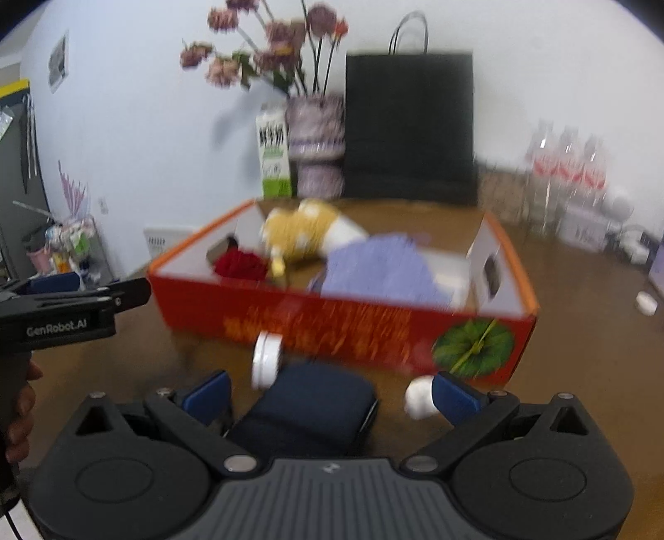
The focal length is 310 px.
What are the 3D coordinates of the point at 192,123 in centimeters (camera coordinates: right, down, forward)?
(-45.1, -56.8, 80.4)

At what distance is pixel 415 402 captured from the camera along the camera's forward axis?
0.202 metres

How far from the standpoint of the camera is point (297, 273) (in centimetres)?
37.8

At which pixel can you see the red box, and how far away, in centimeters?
(344, 320), 21.3 centimeters

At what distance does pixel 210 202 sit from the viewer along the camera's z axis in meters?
0.947

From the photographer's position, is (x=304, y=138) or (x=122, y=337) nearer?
(x=122, y=337)

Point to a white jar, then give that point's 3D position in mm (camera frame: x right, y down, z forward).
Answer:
(266, 357), at (-46, 40, 210)

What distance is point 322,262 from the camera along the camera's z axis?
397 mm

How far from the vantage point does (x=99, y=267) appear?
4.941 feet

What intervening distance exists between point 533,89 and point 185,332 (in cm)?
75.2

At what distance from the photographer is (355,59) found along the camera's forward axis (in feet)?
1.546

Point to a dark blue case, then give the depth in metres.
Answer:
(307, 409), 0.172 metres

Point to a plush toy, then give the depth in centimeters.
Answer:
(301, 226), 34.3 centimeters

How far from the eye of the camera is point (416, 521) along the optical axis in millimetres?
40

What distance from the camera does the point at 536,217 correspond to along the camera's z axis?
47.2cm

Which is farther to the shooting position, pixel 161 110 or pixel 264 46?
pixel 161 110

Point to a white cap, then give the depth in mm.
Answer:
(420,398), 203 mm

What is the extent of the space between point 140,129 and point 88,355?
3.510 ft

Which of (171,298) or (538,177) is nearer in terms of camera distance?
(171,298)

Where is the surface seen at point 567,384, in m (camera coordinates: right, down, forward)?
(0.204, 0.073, 0.204)

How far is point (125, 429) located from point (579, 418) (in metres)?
0.124

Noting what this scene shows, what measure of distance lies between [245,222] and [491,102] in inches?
21.98
